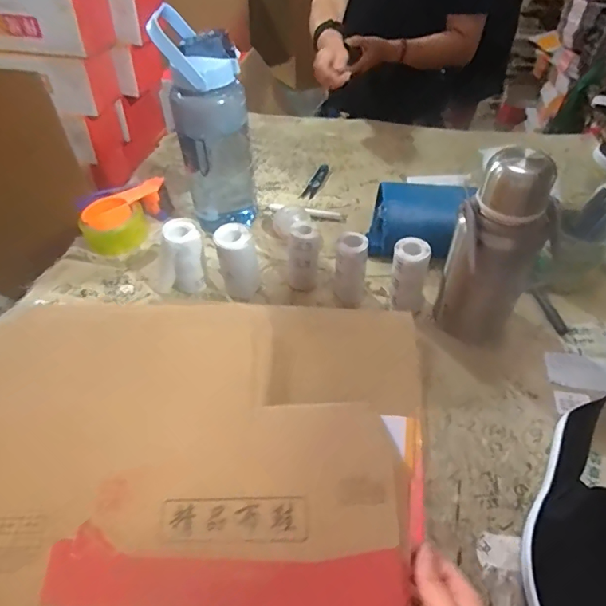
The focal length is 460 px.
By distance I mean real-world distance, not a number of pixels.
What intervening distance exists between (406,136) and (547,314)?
0.605 m

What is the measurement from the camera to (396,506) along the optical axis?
36.5cm

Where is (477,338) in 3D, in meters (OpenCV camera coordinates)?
(0.231, 0.047, 0.611)

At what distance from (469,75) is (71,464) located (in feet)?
5.562

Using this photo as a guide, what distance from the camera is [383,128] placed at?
1.122 meters

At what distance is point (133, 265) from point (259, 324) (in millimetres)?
392

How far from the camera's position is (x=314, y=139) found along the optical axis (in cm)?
105.2

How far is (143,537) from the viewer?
393 mm

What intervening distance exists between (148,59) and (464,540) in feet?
3.819

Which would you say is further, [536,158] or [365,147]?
[365,147]

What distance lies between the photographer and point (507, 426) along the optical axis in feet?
1.760

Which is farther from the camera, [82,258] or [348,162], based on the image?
[348,162]

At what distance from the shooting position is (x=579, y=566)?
41.7 cm

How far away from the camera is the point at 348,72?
39.68 inches

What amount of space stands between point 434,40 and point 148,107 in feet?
2.433

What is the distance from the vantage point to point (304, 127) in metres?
1.124

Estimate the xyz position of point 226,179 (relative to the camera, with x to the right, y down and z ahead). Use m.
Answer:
(-0.131, -0.211, 0.790)

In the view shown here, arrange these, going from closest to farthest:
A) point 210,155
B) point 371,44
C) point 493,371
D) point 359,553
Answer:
point 359,553
point 493,371
point 210,155
point 371,44

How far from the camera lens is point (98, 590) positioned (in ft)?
1.266

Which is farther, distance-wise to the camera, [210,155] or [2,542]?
[210,155]

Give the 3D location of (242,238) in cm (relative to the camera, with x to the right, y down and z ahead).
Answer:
(-8.3, -8.9, 63.0)

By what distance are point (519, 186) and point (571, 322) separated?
264 millimetres

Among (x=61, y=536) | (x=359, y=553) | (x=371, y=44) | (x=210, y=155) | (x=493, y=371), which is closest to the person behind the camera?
(x=359, y=553)
